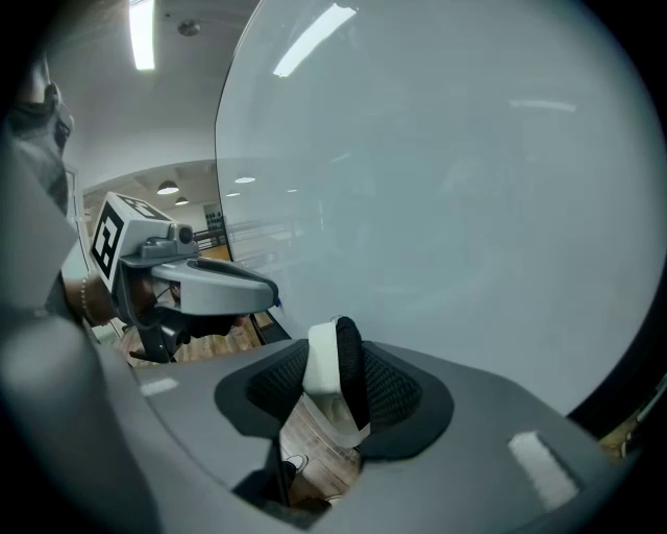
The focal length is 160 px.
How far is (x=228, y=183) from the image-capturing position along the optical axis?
45.3cm

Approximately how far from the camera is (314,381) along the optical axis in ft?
0.304

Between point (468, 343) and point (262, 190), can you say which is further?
point (262, 190)

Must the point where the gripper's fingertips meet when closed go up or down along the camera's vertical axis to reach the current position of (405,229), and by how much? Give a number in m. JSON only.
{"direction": "up", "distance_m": 0.074}

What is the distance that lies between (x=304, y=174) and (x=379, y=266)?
11.3 cm

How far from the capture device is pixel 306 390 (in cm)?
8.9

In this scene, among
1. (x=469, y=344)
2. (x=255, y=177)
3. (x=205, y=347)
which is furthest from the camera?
(x=205, y=347)

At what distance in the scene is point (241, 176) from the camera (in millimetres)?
312

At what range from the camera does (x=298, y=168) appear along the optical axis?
14.4cm

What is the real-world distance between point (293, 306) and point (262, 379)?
20.2 cm

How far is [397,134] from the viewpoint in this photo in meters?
0.068

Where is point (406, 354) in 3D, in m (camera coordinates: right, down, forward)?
(0.044, 0.053, 0.082)

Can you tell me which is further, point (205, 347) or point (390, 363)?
point (205, 347)

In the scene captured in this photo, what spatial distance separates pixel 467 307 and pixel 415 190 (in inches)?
2.69

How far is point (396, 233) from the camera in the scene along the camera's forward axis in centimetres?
9.1

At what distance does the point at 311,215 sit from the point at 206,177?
5059 millimetres

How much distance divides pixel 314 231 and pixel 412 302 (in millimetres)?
110

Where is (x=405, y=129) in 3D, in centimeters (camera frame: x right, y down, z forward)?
(3.8, -7.2, 6.4)

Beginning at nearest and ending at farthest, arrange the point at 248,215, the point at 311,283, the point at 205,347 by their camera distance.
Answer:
the point at 311,283 < the point at 248,215 < the point at 205,347

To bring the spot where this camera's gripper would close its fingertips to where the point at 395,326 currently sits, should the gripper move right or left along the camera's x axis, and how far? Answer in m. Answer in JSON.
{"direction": "right", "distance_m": 0.054}

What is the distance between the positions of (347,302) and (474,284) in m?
0.106

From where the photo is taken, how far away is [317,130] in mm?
110

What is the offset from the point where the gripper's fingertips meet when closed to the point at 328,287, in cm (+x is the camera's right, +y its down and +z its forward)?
(0.2, -3.1, 5.8)

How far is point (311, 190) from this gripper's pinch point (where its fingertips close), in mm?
130

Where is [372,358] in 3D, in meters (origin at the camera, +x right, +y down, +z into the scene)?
(0.024, 0.058, 0.089)

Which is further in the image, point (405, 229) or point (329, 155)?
point (329, 155)

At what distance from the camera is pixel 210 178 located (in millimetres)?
3243
